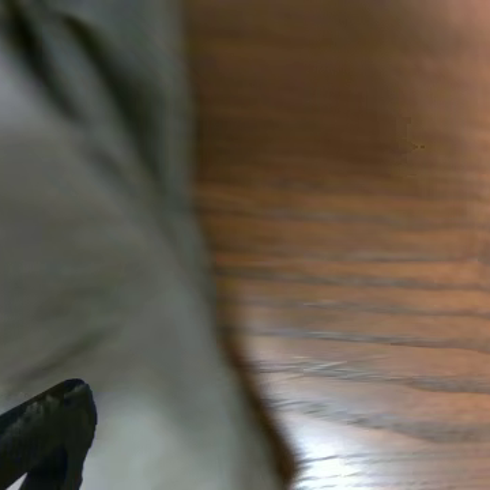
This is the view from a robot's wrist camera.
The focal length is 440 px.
required lateral move for the fabric near [38, 279] = Left
forward reach from the gripper tips to the fabric near [38, 279] = 5cm
